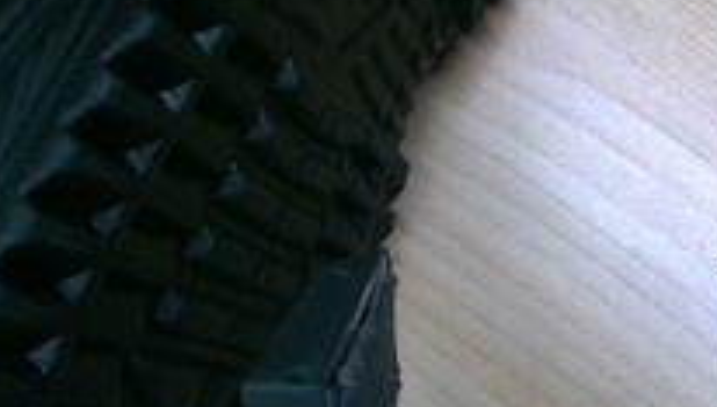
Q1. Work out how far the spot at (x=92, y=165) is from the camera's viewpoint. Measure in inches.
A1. 3.9 inches

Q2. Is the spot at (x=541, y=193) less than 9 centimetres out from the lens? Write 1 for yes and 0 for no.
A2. 0

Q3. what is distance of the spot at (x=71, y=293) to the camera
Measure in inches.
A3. 4.1 inches

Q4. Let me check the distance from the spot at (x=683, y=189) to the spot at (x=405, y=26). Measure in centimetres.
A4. 7.6 centimetres

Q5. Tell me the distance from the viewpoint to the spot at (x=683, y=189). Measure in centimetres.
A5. 17.1 centimetres

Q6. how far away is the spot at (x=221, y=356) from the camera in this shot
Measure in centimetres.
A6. 13.2 centimetres

